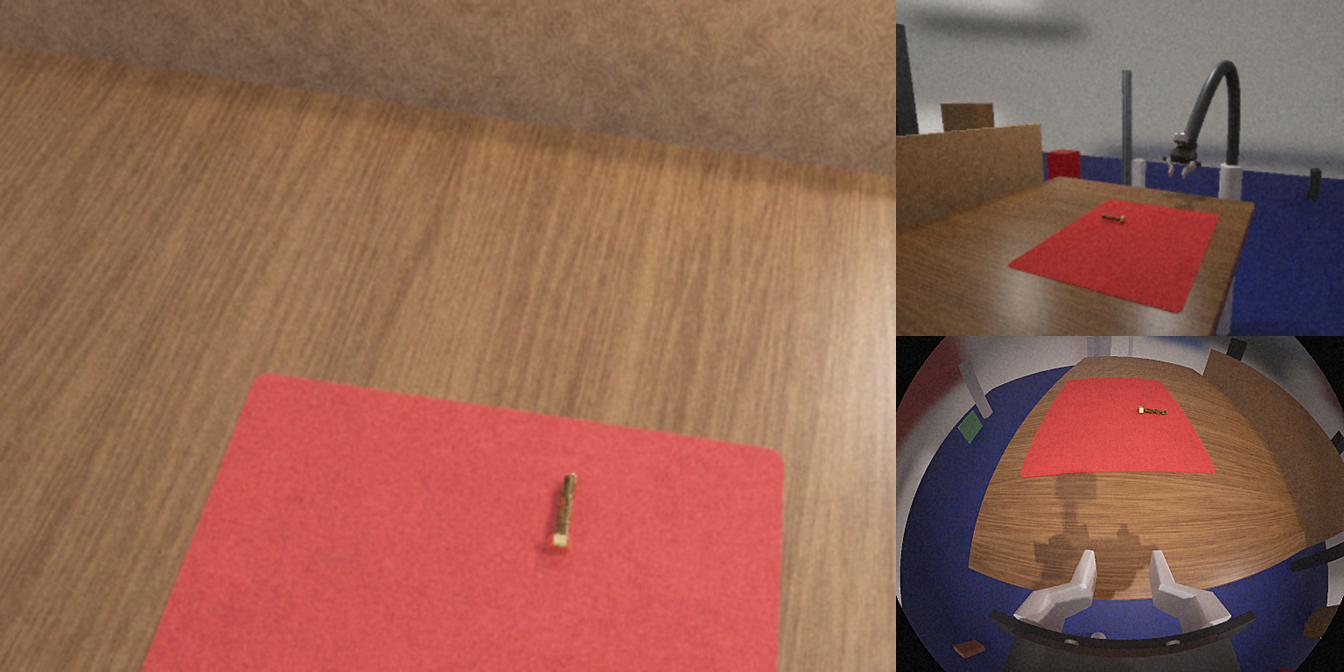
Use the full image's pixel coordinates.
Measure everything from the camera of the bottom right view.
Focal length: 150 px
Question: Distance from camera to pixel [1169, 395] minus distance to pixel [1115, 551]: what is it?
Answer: 17.1cm

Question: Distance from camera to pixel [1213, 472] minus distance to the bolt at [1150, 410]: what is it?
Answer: -4.9cm

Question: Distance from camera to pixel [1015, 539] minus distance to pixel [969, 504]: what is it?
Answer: -81.9cm

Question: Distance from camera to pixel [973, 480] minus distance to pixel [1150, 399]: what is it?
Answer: 79.0cm

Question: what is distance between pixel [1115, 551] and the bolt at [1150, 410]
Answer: 26.9cm

